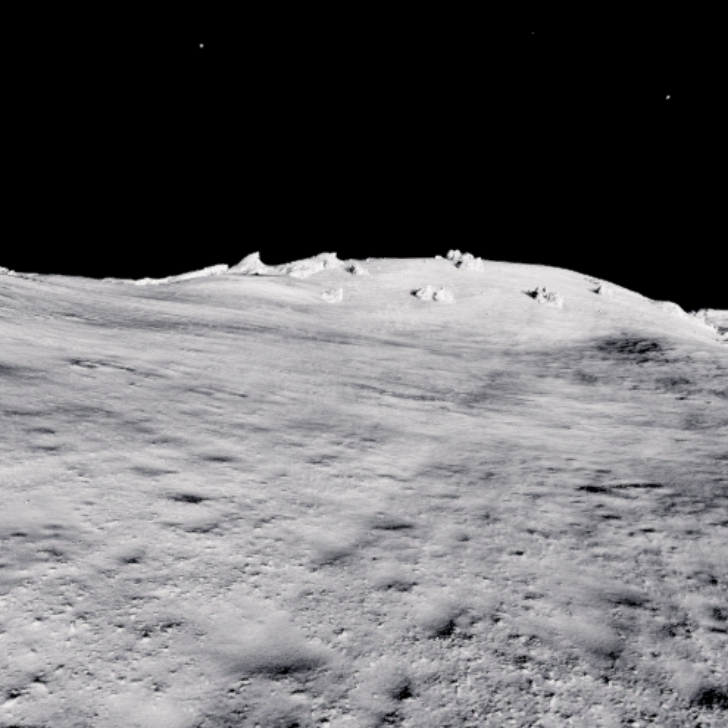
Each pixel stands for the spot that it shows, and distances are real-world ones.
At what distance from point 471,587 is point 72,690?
5497mm

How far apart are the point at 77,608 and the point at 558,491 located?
11.0m

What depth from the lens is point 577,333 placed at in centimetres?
7736

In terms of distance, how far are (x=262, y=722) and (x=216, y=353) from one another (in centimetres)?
1852

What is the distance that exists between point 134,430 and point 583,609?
10.0 metres

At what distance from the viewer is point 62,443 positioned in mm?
10084

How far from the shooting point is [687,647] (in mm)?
7179

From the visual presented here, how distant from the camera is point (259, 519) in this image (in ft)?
29.1

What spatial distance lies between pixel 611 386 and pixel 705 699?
30816mm

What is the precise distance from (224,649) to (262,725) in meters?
1.12

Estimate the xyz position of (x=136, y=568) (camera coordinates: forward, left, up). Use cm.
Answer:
(692, 324, -288)

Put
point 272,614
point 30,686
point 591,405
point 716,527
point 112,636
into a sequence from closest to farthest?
point 30,686, point 112,636, point 272,614, point 716,527, point 591,405

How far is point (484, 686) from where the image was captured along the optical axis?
593cm

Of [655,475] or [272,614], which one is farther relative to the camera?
[655,475]

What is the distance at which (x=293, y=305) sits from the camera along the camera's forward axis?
65559 mm

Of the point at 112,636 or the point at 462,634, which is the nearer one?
the point at 112,636

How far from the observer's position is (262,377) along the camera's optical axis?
761 inches

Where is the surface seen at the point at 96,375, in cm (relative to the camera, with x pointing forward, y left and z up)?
(1497, 855, -34)

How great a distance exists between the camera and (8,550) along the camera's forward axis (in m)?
6.71

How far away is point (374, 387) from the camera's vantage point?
71.8 feet

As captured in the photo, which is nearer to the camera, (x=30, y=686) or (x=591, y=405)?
(x=30, y=686)

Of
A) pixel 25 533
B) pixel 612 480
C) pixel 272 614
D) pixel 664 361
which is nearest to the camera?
pixel 272 614

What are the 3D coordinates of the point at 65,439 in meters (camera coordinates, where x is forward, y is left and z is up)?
(10.31, 6.49, -1.60)
